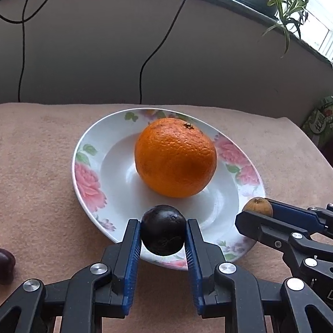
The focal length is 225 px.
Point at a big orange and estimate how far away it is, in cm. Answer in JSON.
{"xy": [175, 157], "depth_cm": 17.1}
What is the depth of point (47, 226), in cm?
15.6
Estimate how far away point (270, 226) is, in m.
0.13
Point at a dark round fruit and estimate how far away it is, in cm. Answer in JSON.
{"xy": [163, 230], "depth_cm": 10.8}
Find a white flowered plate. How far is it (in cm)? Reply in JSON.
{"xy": [94, 177], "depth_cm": 17.5}
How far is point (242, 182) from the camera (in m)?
0.22
